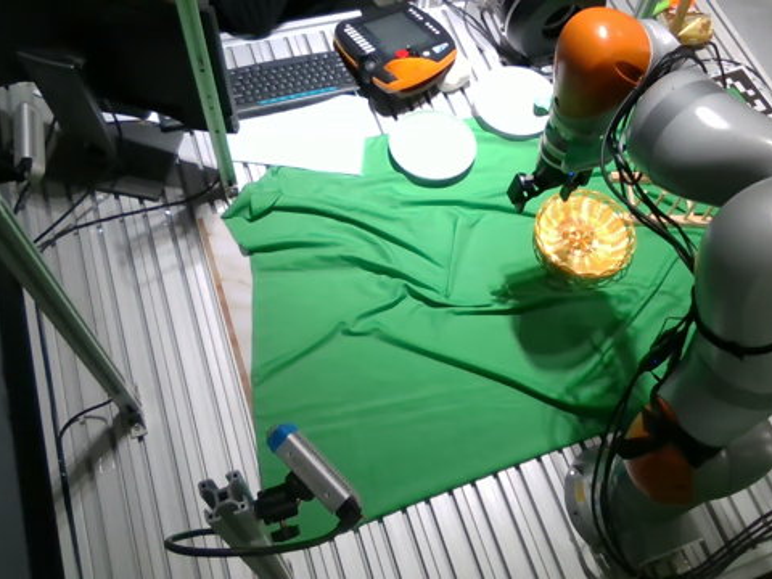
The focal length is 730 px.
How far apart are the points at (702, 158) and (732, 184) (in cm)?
4.7
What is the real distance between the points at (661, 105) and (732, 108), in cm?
7.8
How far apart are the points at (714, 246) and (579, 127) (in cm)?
39.7
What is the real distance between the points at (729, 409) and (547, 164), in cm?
50.6
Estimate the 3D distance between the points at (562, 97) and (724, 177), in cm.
30.3
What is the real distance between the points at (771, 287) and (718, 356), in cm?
15.4
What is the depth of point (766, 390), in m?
0.838
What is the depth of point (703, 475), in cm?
93.5
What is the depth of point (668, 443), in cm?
93.5
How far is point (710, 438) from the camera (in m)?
0.902
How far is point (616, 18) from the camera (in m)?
0.960
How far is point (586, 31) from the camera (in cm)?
95.7
